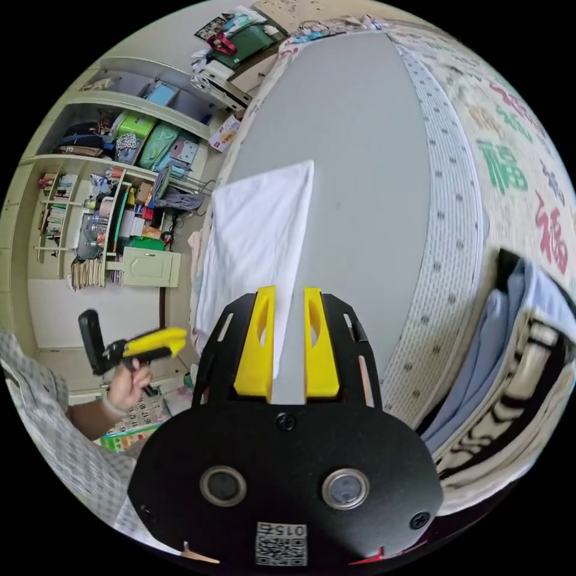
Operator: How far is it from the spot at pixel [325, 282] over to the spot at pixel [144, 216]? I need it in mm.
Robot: Around 2278 mm, point to point.
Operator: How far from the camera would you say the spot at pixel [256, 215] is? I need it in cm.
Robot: About 29.8 cm from the camera.
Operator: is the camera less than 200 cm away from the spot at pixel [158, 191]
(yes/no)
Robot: Yes
